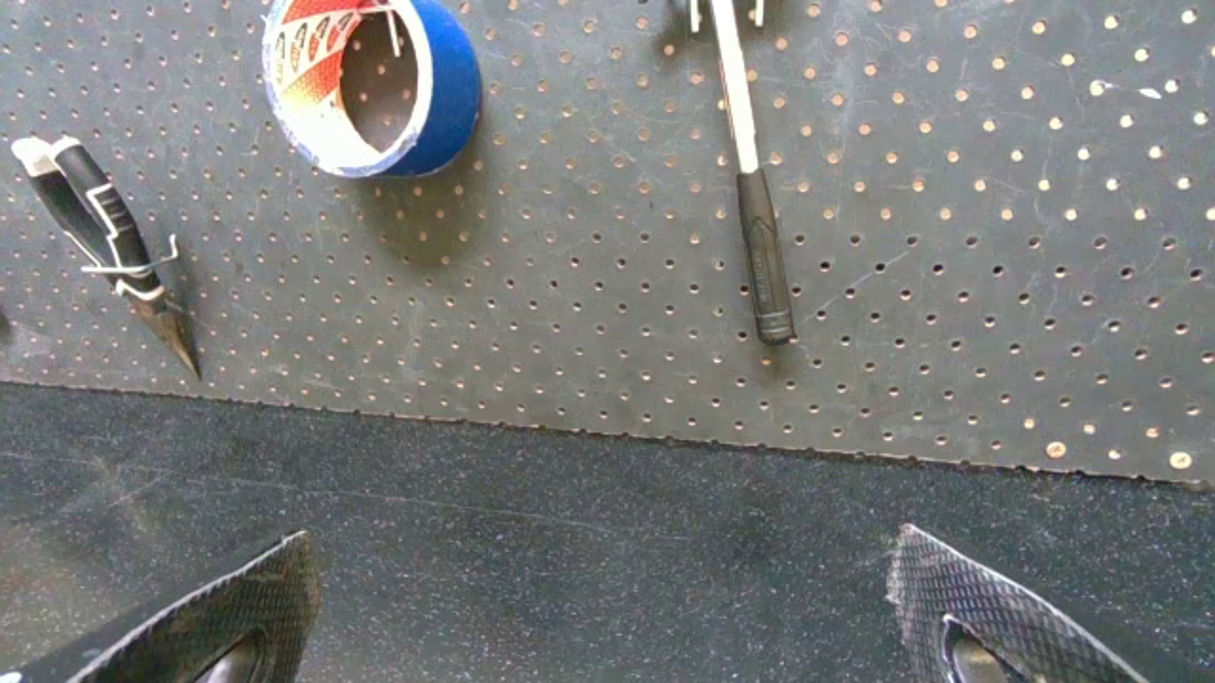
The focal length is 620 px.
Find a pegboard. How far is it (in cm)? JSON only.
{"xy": [507, 291], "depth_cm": 35.7}
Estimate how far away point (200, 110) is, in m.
0.367
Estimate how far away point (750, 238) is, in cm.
30.9
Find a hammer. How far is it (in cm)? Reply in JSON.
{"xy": [762, 238], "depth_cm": 30.8}
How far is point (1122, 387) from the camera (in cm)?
29.1
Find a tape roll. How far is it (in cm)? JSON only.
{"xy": [314, 69], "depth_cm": 31.3}
